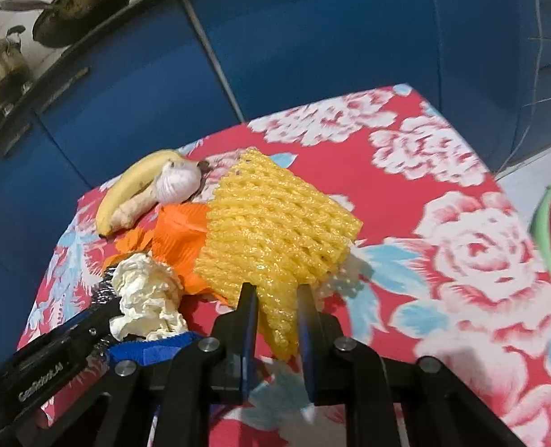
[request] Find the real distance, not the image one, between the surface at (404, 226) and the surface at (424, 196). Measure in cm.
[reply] Estimated: 3.3 cm.
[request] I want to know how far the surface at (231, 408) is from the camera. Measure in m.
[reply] It's roughly 0.132 m from the lens.
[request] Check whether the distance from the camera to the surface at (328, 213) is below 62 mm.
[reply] No.
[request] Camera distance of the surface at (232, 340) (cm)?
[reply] It's 8.3 cm away.
